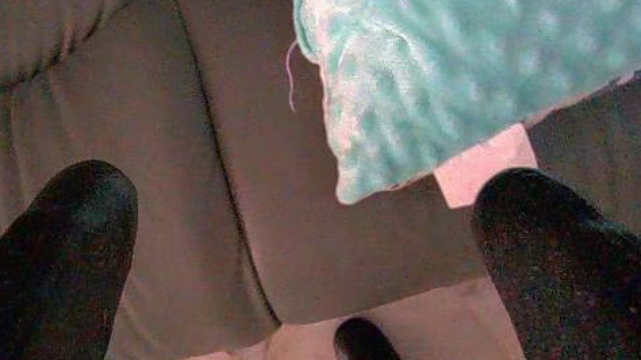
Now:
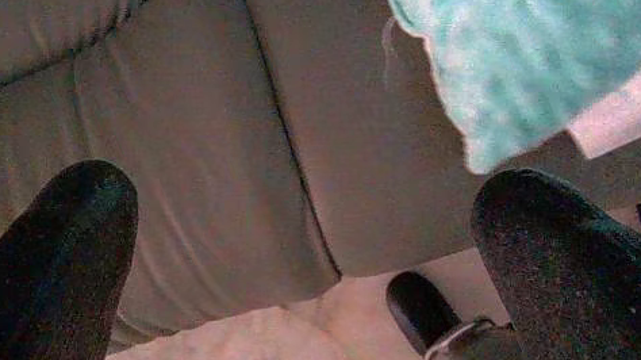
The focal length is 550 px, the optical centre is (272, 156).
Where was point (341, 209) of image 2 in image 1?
[280, 255]
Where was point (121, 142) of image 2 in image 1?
hidden
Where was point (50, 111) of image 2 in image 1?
out of view
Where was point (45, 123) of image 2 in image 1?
out of view
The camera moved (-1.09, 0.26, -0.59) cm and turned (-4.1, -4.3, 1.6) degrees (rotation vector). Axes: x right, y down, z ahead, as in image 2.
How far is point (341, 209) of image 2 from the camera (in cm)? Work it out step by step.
Match in image 1: (280, 255)
Lens distortion: small
With the camera's turn undone = (280, 255) rotated by (4.1, 4.3, -1.6) degrees = (323, 214)
Shift in x = 323 - 341 = -18 px
Pixels from centre = 323 - 272 = 51 px
Depth = (focal length × move right - pixels from centre × move ahead) / shift = (550 × (-1.09) - 51 × (-0.59)) / (-18) = (-599.5 - (-30.09)) / (-18) = -569.41 / (-18) = 31.6 cm
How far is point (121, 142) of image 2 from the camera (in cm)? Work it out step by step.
Match in image 1: hidden, so can't triangulate
Depth by eye ≈ 36.1 cm
